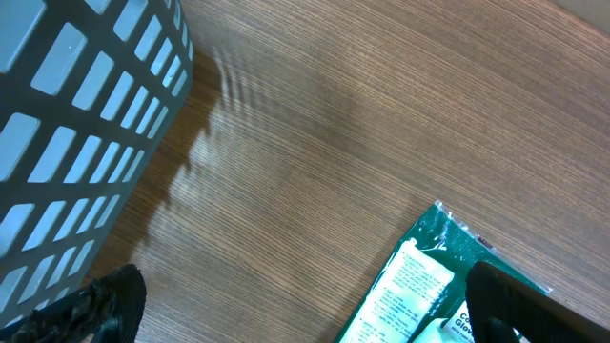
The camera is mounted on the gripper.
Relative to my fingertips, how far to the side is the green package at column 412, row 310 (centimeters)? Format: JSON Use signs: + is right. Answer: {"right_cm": 9.3}
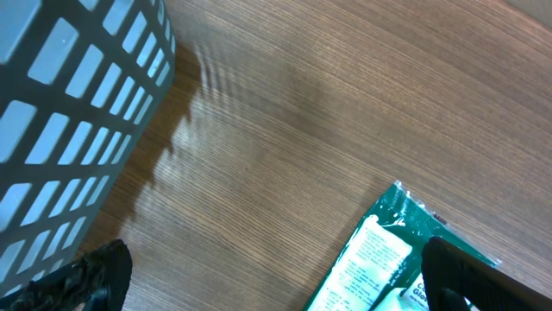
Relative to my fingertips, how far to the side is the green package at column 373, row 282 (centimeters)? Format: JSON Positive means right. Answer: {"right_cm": 9.3}
